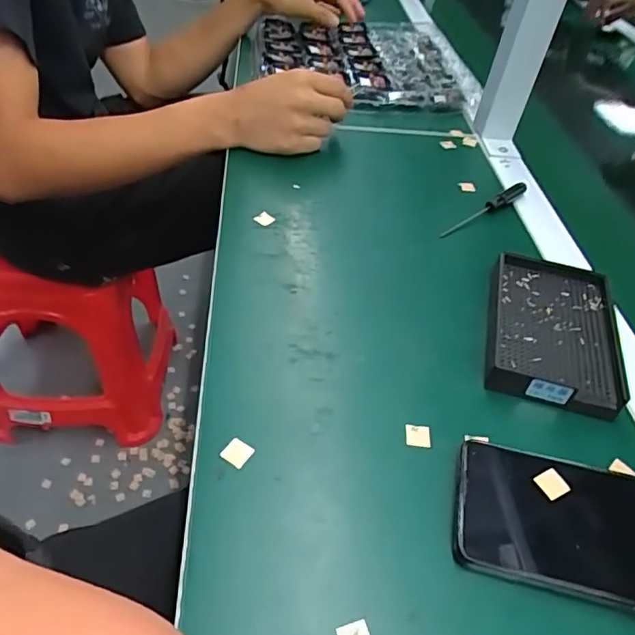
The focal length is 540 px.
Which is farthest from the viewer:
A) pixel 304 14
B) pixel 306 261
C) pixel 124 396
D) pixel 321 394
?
pixel 124 396

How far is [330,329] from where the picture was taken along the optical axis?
40.7 centimetres

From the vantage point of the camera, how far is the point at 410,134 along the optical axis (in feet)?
2.13

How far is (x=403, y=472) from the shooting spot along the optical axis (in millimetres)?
330

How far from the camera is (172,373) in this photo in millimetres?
1259

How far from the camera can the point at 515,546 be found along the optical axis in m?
0.29

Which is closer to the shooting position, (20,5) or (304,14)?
(20,5)

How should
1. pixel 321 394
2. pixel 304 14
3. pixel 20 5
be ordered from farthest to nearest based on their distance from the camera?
pixel 304 14 > pixel 20 5 > pixel 321 394

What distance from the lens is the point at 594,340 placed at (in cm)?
40.7

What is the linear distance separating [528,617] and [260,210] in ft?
1.25

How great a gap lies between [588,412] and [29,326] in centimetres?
123.7

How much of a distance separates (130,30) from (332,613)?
0.86 m

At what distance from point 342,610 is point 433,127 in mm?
572

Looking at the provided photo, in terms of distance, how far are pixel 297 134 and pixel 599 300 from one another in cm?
33.3

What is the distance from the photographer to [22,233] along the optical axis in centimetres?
69.9

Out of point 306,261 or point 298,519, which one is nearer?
point 298,519

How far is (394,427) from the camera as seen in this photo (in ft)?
1.16

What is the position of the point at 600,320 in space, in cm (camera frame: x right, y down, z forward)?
(22.2, 0.2, 42.0)

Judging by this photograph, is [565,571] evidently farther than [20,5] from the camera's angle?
No

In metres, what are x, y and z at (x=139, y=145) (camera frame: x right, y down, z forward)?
(-0.192, -0.186, 0.577)

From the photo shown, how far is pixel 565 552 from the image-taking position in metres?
0.29

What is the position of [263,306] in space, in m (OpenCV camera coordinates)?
(-0.043, -0.009, 0.425)

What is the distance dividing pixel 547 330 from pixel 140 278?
3.503 ft
